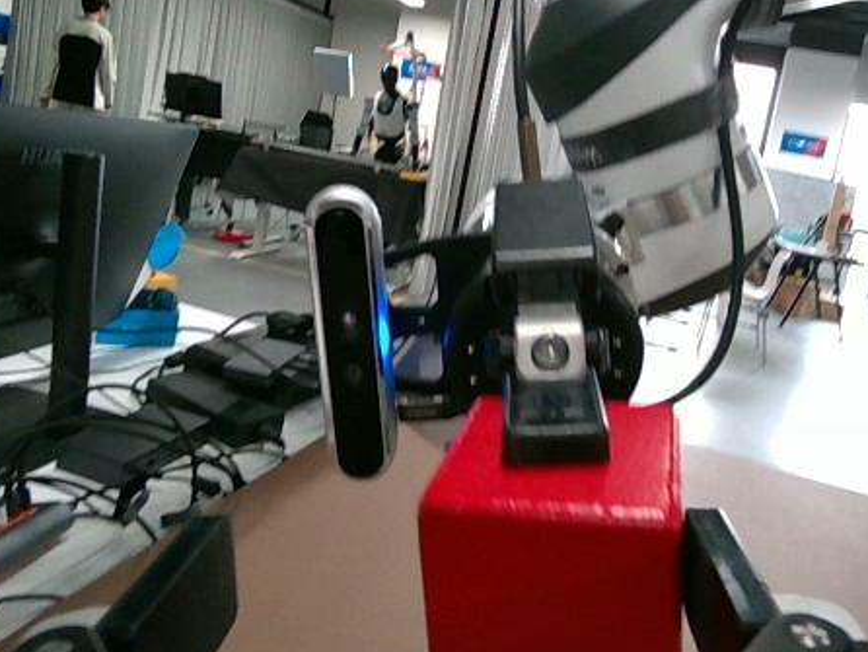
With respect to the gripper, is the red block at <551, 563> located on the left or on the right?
That's right.
